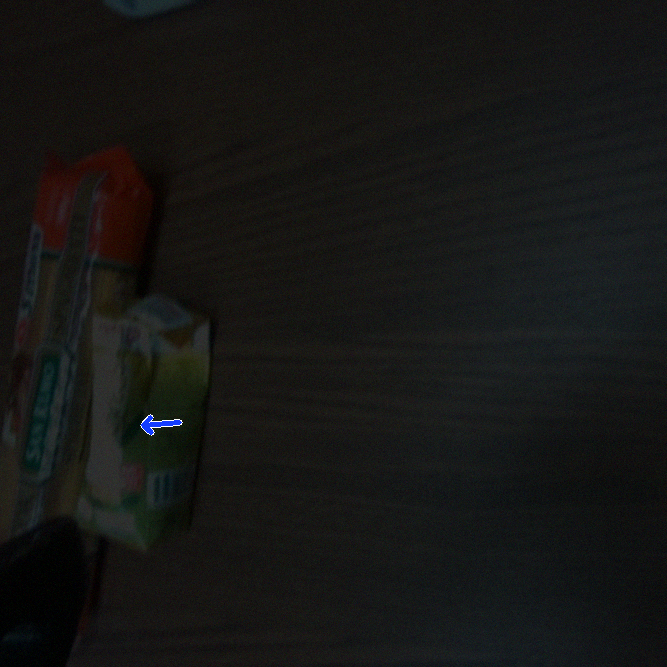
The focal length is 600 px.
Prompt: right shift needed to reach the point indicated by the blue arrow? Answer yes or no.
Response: no

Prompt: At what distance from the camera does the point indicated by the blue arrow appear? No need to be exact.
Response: about 33 centimetres

